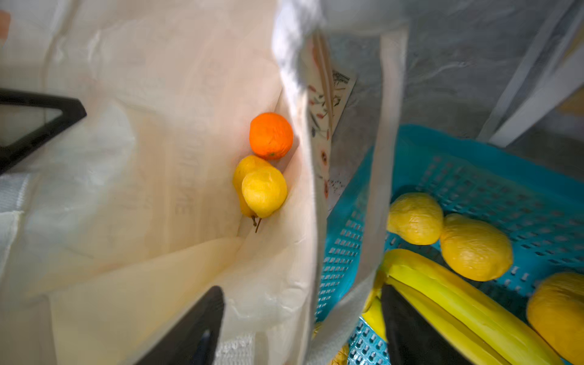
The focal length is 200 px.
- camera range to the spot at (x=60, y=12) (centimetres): 15
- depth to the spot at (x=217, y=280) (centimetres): 22
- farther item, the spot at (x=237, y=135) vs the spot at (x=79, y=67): spot at (x=237, y=135)
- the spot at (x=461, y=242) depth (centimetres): 20
